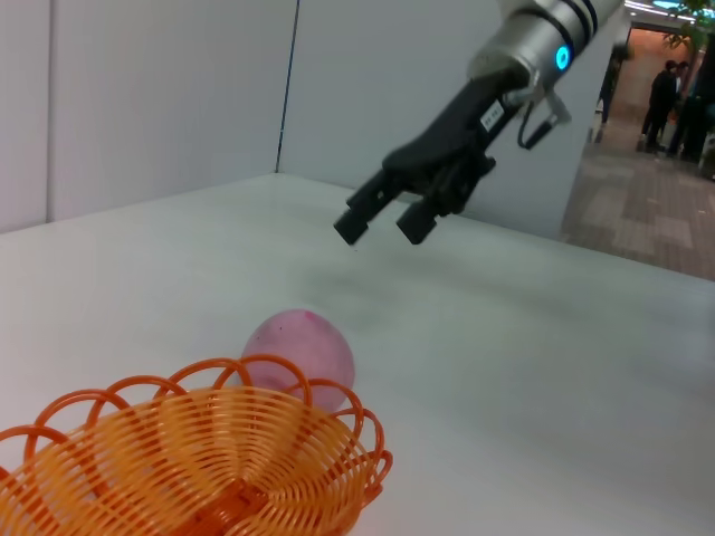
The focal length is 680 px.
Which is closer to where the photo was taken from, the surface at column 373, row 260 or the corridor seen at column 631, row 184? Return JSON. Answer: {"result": "surface at column 373, row 260"}
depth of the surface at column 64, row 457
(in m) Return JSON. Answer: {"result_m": 0.251}
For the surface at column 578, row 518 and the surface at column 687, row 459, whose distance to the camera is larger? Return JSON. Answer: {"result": "surface at column 687, row 459"}
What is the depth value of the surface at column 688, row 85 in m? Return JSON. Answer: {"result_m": 3.160}
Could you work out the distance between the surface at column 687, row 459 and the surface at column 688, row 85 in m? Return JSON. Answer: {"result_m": 3.250}
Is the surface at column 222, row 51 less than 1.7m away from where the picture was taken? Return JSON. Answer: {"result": true}
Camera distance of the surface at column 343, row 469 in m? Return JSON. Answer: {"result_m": 0.286}
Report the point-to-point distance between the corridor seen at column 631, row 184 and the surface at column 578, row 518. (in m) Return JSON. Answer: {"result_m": 3.257}
